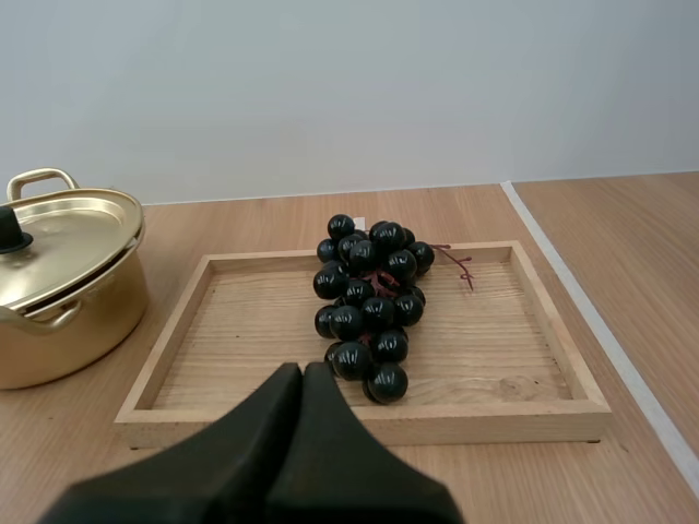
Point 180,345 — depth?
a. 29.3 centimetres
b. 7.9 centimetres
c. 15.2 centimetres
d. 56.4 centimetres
a.
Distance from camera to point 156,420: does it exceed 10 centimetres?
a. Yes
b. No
a.
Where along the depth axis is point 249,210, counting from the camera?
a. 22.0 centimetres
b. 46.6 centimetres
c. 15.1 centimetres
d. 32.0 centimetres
b.
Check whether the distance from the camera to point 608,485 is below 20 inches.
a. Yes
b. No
a.
